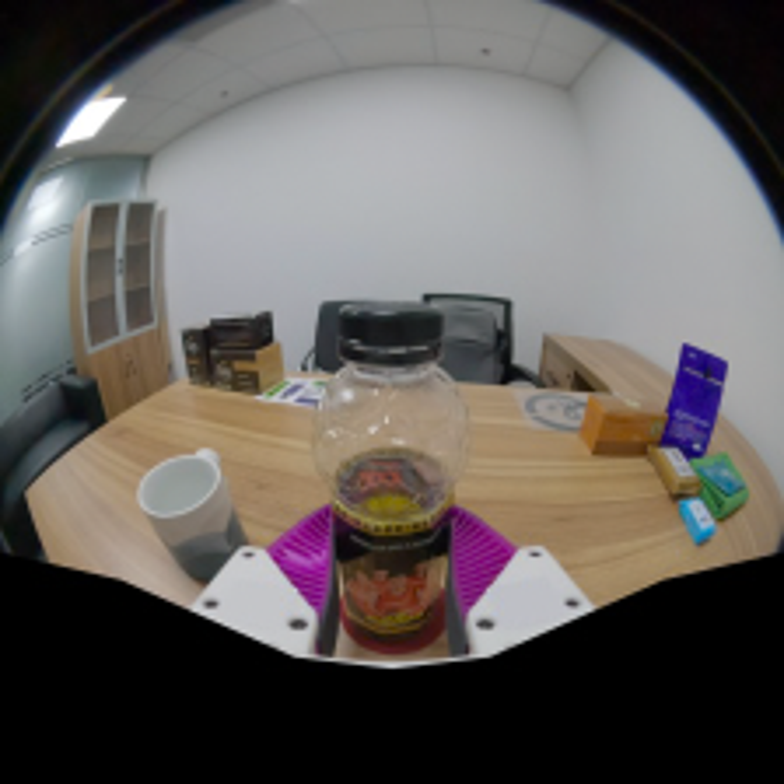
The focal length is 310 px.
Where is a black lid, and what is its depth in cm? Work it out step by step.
Location: (372, 334)
Opposite edges: (341, 334), (439, 334)
Apparent size = 439 - 341 = 98 px
Actual size ~ 3.2 cm
Distance = focal length * actual size / apparent size = 310 * 3.2 / 98 = 10.1 cm
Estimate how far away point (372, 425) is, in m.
0.094
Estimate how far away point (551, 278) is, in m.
1.517
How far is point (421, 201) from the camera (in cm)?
149.0
